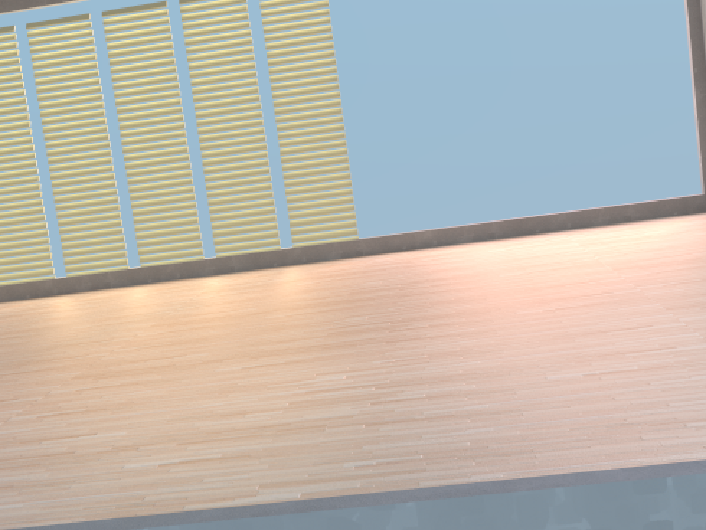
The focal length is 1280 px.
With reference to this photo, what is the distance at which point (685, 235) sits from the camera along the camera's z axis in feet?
28.0

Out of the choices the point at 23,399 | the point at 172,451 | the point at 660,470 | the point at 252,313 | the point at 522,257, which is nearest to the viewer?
the point at 660,470

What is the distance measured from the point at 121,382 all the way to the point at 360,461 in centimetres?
218

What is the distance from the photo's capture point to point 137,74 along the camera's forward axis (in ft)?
33.9

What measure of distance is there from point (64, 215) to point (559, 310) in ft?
18.7

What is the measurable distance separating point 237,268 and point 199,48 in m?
1.79

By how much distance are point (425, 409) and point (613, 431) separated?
75 cm

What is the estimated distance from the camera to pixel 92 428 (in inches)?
176

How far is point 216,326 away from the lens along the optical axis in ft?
22.9

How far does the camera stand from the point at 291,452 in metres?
3.72

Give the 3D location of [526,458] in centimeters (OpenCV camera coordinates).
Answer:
(45, 50, 333)

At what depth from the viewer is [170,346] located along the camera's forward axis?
6401 millimetres

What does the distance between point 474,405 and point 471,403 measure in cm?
3

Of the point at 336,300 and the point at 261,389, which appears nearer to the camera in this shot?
the point at 261,389

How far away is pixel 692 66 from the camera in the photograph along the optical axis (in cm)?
1005

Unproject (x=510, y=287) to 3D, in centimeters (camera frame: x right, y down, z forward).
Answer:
(85, 12, 700)

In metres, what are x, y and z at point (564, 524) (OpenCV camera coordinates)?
(0.42, 0.51, 2.53)

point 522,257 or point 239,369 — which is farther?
point 522,257

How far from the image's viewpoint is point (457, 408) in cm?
405

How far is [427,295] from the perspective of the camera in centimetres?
710

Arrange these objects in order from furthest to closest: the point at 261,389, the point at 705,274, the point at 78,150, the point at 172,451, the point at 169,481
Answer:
the point at 78,150
the point at 705,274
the point at 261,389
the point at 172,451
the point at 169,481

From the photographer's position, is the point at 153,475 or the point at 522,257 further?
the point at 522,257

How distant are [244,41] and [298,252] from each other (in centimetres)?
174
